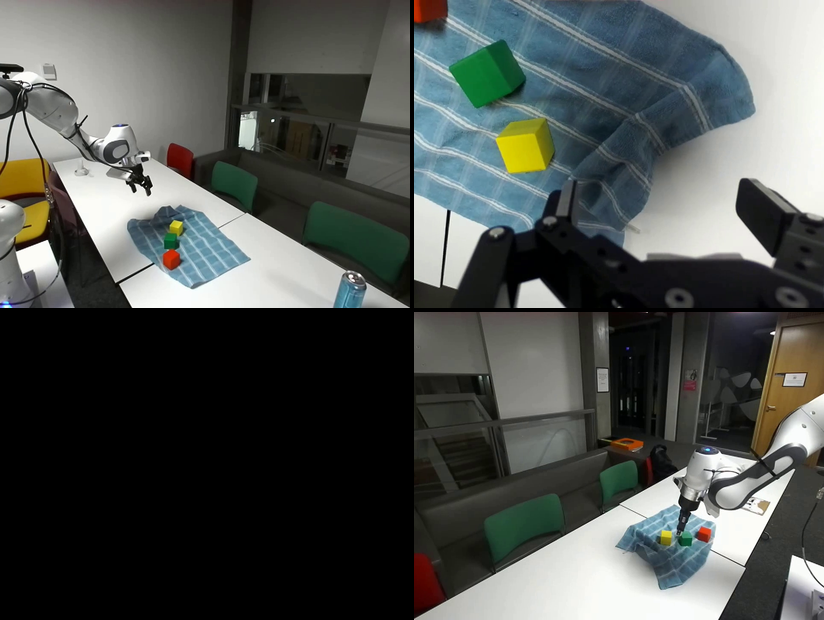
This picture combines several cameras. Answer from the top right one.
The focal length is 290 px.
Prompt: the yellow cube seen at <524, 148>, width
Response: About 6.6 cm.

